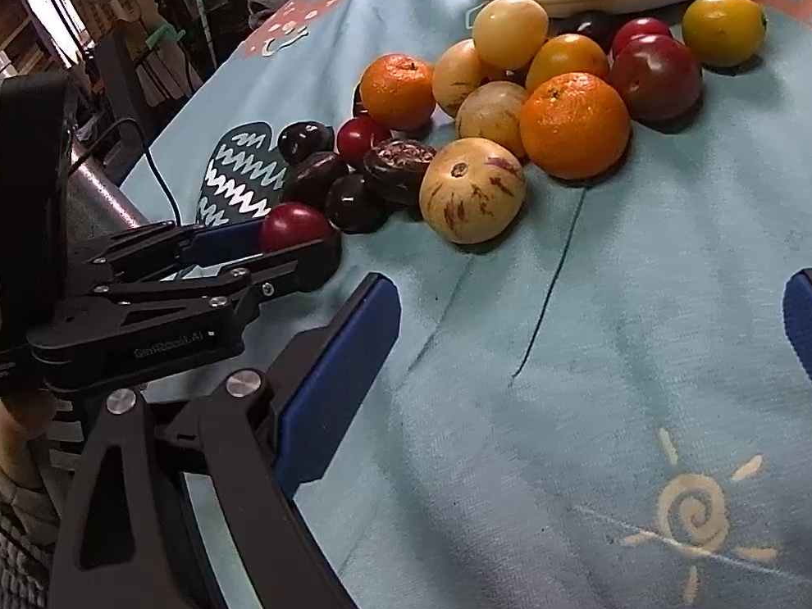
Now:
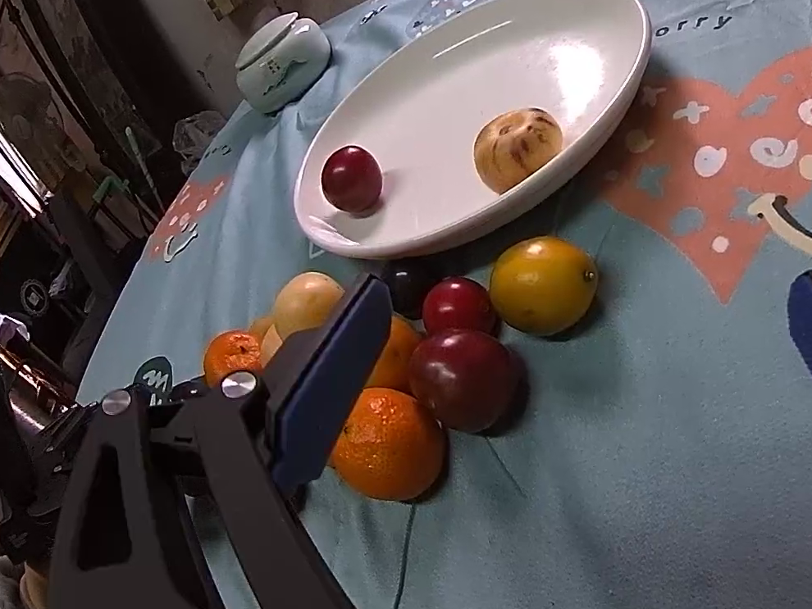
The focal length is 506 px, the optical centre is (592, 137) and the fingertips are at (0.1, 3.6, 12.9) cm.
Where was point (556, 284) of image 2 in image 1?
[741, 20]
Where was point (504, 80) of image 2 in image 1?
out of view
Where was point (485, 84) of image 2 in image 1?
out of view
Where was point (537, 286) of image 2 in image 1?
[725, 20]
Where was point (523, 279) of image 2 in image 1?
[712, 16]
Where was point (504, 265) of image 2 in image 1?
[701, 2]
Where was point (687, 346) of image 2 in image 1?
out of view
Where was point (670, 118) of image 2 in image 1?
out of view
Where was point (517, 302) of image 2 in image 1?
[710, 26]
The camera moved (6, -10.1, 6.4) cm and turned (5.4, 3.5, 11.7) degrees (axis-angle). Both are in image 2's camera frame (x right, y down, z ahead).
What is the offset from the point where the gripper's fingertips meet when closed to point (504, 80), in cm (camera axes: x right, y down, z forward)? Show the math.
Same point in image 1: out of view, so can't triangulate
Depth ~ 34.9 cm
Right of the camera = (x - centre x) * depth / focal length = (504 - 592) * 34.9 / 506 = -6.1 cm
Down from the camera = (y - centre y) * depth / focal length = (80 - 137) * 34.9 / 506 = -3.9 cm
Offset = (right, down, depth) - fingertips = (-6.1, -3.9, 34.9) - (0.1, 3.6, 12.9) = (-6.2, -7.5, 22.0) cm
Would closing now pinch that exact spot? no
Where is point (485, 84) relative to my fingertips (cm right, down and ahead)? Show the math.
Same point in image 1: out of view, so can't triangulate
Depth ~ 35.5 cm
Right of the camera = (x - centre x) * depth / focal length = (485 - 592) * 35.5 / 506 = -7.5 cm
Down from the camera = (y - centre y) * depth / focal length = (84 - 137) * 35.5 / 506 = -3.7 cm
Offset = (right, down, depth) - fingertips = (-7.5, -3.7, 35.5) - (0.1, 3.6, 12.9) = (-7.6, -7.3, 22.6) cm
Would closing now pinch that exact spot? no
